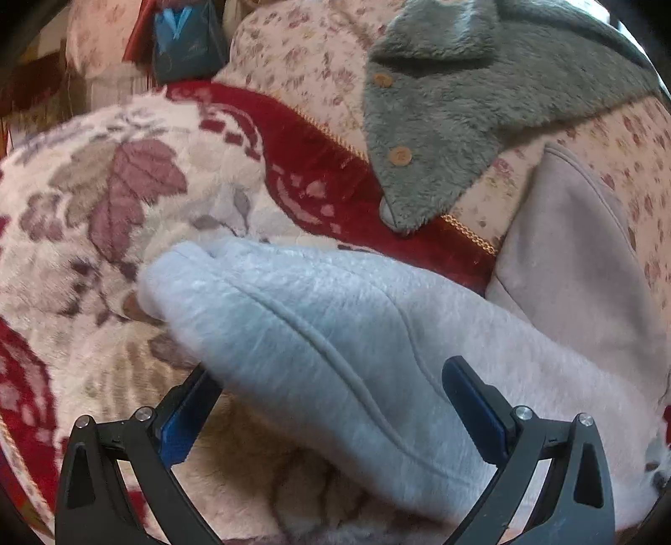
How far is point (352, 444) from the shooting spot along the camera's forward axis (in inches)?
3.16

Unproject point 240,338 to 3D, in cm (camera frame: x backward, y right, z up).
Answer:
(-6.8, -2.6, -1.6)

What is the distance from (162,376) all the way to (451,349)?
182mm

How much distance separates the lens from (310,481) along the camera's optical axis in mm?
102

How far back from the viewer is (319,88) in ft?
1.01

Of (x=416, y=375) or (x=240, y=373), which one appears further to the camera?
(x=416, y=375)

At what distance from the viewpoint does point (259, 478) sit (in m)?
0.10

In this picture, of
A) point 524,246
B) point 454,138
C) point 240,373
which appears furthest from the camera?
point 454,138

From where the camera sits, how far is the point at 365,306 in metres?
0.10

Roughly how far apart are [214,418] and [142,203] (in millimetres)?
184

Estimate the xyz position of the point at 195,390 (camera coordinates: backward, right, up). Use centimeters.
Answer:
(-7.9, -5.1, -4.0)

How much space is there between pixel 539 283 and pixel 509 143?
7.28 inches

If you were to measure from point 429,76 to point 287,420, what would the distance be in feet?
1.25

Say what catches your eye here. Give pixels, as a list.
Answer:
- blue bag (184, 37)
- floral plush blanket (105, 201)

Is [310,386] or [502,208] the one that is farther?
[502,208]

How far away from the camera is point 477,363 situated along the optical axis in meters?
0.15

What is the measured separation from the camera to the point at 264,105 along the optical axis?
29.5cm

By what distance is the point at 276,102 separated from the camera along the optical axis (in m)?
0.31
